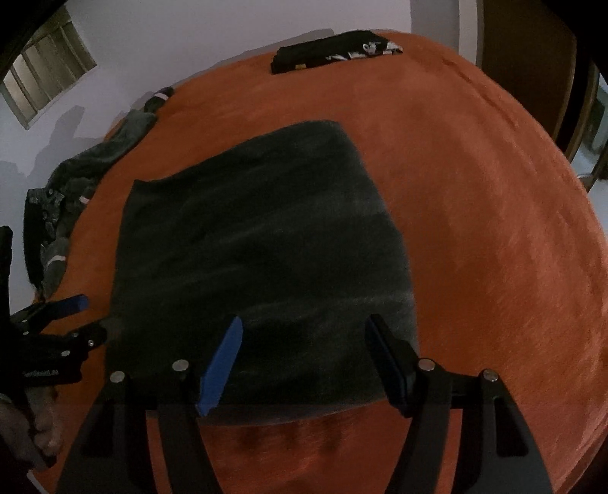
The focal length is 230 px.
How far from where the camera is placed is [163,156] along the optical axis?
38.2 centimetres

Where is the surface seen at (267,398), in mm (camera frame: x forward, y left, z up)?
(125, 22, -89)

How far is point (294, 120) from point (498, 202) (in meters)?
0.30

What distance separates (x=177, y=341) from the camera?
0.16 metres

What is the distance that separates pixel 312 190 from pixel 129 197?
0.30 m

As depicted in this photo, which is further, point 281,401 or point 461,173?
point 461,173

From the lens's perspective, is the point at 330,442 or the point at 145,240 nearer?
the point at 330,442

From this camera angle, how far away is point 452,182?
0.20m

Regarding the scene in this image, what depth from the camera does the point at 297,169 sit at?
200 mm

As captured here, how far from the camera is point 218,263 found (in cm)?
18.4

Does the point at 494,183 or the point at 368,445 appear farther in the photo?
the point at 494,183

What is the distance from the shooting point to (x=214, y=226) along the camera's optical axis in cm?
20.4

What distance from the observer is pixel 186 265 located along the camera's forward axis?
0.20m

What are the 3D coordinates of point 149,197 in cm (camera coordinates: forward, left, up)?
(26.7, 21.2, 7.9)

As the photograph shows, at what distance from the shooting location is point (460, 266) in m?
0.16

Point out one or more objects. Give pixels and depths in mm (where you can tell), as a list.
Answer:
- window (41, 87)
- garment (258, 258): 173 mm
- wooden door (532, 57)

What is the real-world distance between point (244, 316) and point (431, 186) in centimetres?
21.1

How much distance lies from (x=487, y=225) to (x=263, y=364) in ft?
0.73
